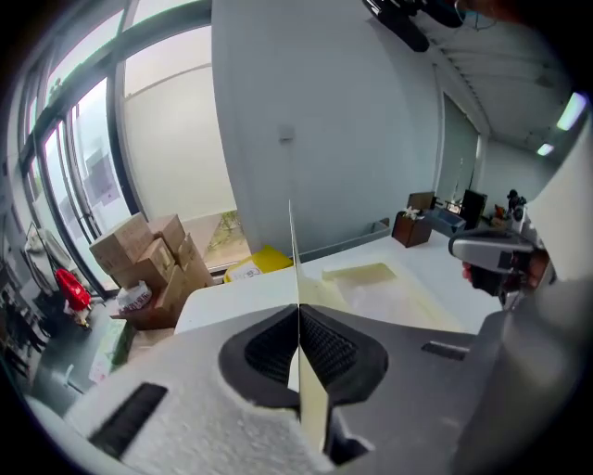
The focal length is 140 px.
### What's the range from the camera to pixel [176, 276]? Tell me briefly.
Approximately 62.4 centimeters.

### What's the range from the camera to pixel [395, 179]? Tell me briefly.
Approximately 110.1 centimeters.

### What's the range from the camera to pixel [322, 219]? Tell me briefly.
Approximately 106.6 centimeters.

